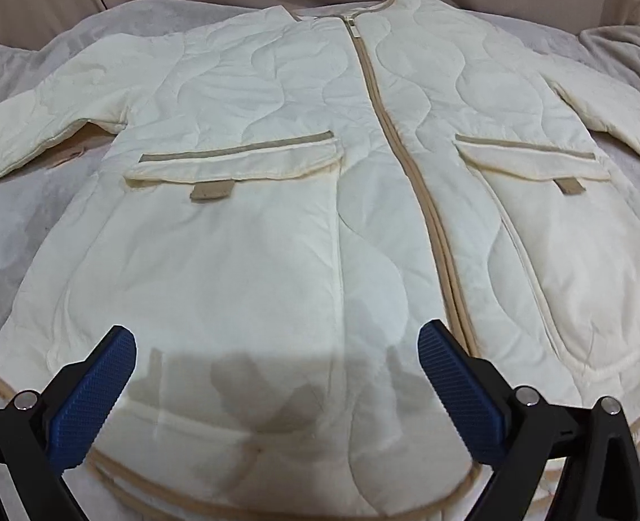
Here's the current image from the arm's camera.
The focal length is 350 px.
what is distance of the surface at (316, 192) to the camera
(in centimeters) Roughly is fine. about 21 centimeters
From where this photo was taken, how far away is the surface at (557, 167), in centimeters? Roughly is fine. about 24 centimeters
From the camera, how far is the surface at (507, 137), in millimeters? about 270 millimeters
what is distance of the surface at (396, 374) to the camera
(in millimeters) about 148 millimeters
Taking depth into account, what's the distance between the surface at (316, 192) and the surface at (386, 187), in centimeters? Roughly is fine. about 5 centimeters
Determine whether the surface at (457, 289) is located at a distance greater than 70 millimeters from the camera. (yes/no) yes
